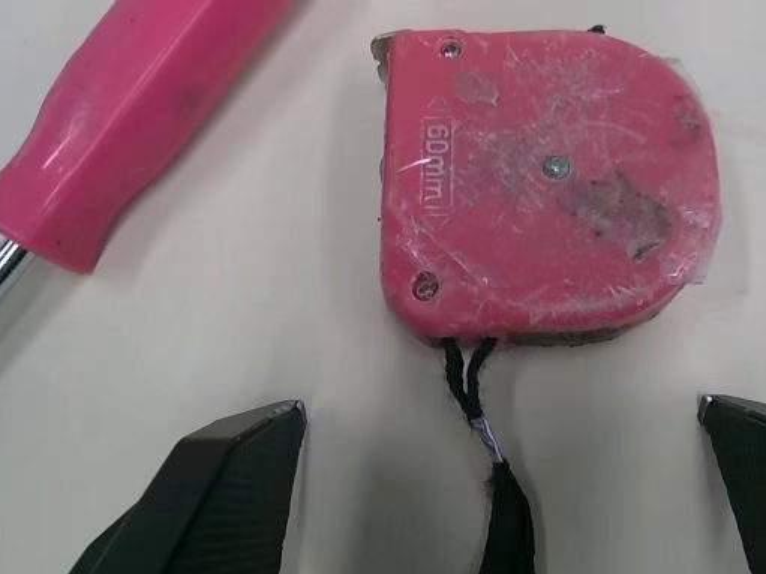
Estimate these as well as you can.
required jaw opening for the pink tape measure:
53 mm.
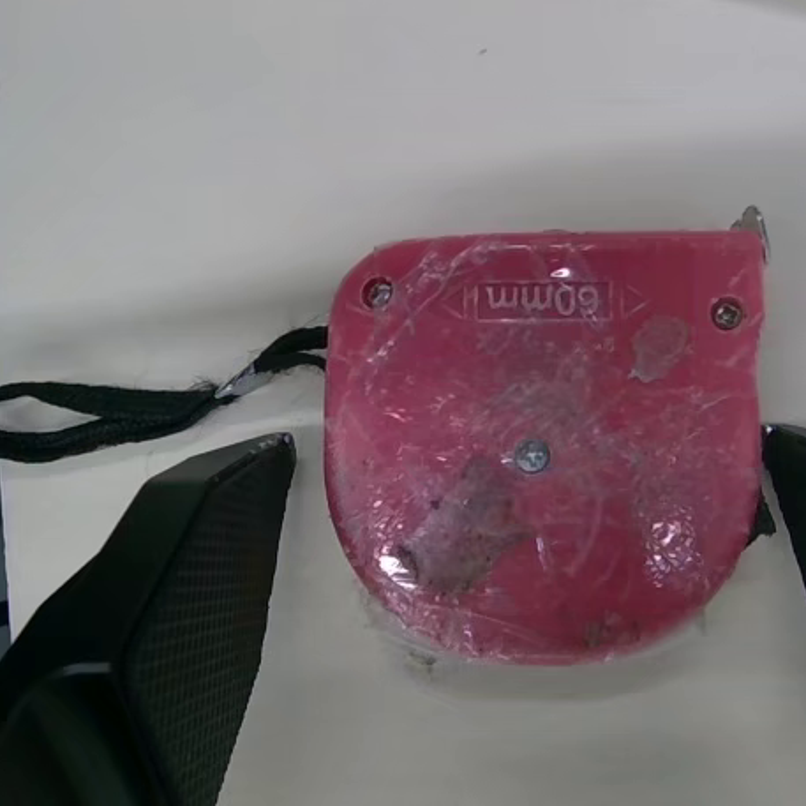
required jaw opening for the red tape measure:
56 mm.
